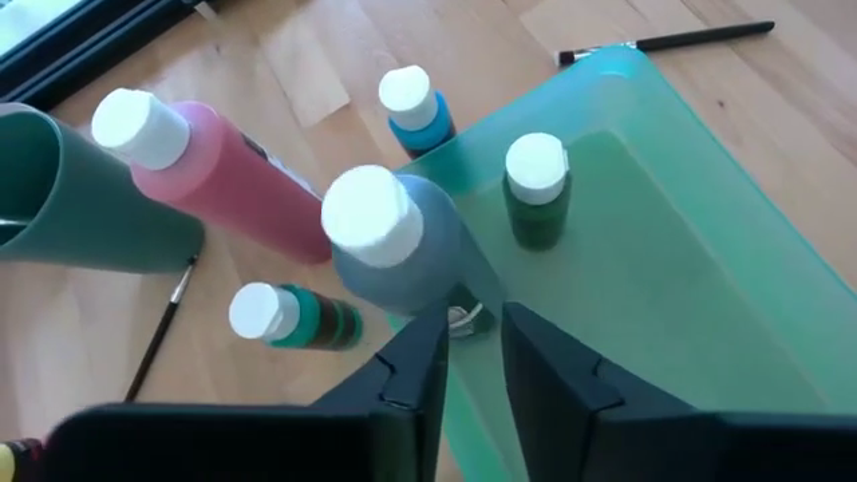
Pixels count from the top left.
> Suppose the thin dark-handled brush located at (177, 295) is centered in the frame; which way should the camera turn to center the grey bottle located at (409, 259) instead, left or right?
right
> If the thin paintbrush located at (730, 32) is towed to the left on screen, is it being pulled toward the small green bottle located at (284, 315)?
yes
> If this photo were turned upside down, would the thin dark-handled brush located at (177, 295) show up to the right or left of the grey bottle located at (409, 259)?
right
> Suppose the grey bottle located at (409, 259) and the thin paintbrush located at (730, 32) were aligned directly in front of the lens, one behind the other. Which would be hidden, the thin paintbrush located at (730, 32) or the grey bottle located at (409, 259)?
the thin paintbrush
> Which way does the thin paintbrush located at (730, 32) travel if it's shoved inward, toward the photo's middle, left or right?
left
